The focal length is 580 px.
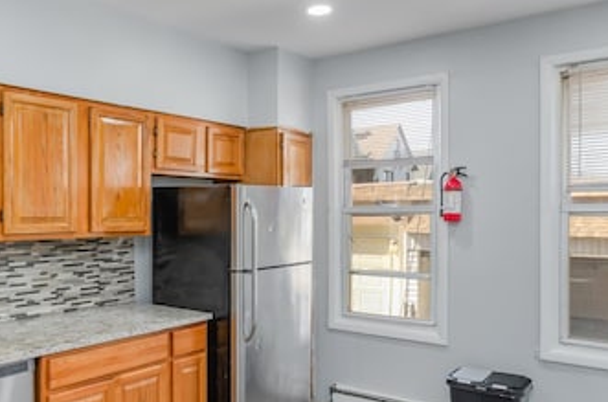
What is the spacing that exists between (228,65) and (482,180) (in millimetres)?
1897

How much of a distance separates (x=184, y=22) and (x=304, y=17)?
75cm

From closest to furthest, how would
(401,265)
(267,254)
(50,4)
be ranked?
1. (50,4)
2. (267,254)
3. (401,265)

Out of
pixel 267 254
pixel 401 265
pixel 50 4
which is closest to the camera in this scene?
pixel 50 4

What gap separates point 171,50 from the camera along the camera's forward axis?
148 inches

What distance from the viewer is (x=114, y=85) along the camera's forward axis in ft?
11.0

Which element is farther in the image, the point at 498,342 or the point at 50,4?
the point at 498,342

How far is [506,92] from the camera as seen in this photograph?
3.86m

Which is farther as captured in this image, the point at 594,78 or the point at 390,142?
the point at 390,142

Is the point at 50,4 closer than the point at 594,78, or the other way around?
the point at 50,4

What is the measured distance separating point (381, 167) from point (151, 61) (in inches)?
71.7

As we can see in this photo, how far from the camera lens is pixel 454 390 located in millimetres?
3627

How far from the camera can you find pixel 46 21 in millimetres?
2974

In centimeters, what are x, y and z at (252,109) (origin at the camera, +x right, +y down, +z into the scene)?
(-40, -69, 436)

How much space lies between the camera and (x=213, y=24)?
3.70m

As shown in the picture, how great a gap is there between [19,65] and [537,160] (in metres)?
3.01

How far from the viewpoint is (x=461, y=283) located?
399 centimetres

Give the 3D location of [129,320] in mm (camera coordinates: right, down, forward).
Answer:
(-985, 671, 3168)

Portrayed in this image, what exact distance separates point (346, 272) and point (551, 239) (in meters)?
1.42

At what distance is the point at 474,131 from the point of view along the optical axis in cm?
396

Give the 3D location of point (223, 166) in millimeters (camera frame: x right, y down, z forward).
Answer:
(-584, -247, 4095)

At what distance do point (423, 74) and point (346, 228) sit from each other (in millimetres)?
1233

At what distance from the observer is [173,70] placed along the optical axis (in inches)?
148
